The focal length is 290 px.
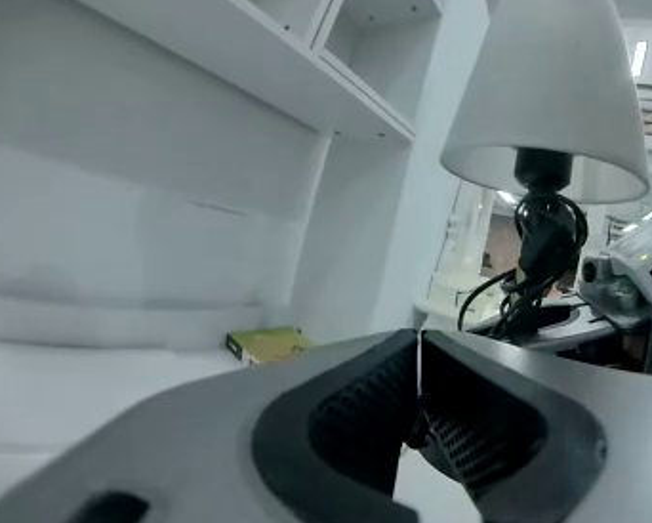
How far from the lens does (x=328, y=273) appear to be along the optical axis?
0.656 m

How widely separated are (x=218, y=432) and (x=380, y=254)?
0.517 metres

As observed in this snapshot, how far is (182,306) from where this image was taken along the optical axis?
0.563 meters

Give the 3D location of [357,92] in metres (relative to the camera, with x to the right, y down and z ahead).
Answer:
(0.035, -0.245, 0.376)

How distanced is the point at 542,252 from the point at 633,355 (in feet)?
0.294

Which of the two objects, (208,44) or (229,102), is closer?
(208,44)

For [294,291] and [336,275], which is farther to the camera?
[294,291]

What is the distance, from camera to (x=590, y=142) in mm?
96

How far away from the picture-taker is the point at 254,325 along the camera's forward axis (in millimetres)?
677

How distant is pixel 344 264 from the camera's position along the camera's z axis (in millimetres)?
626

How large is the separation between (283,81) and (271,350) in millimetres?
489

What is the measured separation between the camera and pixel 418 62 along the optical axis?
485 millimetres

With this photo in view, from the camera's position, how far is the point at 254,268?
65.6 centimetres

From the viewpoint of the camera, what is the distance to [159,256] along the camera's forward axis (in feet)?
1.684

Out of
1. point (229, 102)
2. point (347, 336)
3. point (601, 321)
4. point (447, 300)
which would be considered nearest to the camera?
point (601, 321)

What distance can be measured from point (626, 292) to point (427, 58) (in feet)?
1.869

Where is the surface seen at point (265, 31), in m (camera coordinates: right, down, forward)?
(-0.084, -0.248, 0.268)

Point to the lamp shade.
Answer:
(548,83)
